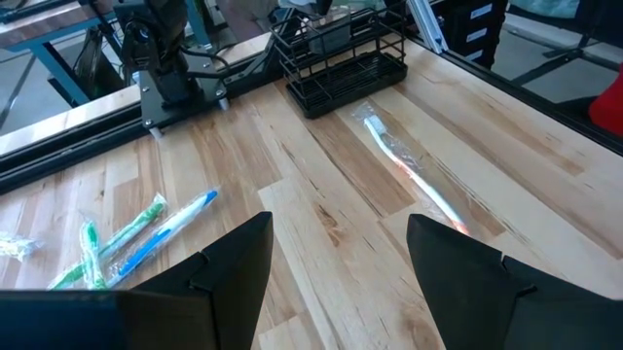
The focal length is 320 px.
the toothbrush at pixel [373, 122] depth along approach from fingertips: 11in
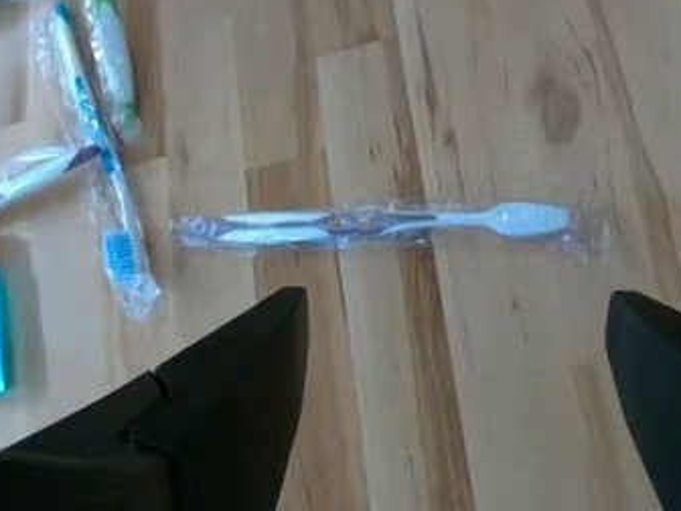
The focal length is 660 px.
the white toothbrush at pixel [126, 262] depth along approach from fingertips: 8in
